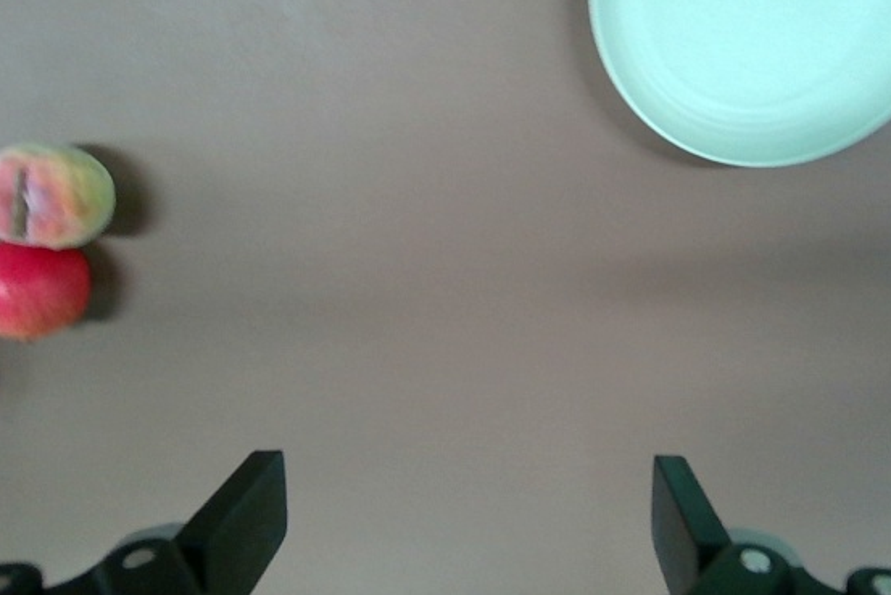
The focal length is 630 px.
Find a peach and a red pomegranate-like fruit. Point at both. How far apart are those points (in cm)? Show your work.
Peach: pixel (55, 191), depth ≈ 42.1 cm
Red pomegranate-like fruit: pixel (41, 282), depth ≈ 45.0 cm
Offset in the image plane ≈ 7.2 cm
Depth offset = 45.0 - 42.1 = 2.9 cm
Distance = sqrt(offset in the image plane^2 + depth offset^2) = sqrt(7.2^2 + 2.9^2) = 7.8 cm
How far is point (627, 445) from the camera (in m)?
0.51
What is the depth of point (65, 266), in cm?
46.5
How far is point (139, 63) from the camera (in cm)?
45.2
